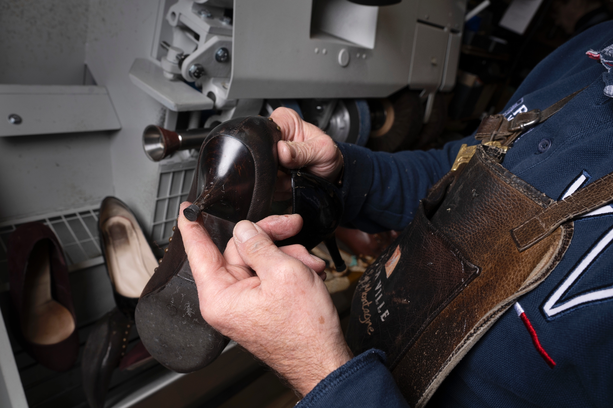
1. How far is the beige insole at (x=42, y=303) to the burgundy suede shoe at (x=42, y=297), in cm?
0.8
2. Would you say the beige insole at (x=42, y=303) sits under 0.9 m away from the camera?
yes
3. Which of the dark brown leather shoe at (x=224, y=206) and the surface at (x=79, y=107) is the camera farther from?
surface at (x=79, y=107)
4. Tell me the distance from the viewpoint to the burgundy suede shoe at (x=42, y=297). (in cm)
54.5
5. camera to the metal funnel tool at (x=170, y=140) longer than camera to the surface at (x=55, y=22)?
no
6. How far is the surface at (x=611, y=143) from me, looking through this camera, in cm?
28.9
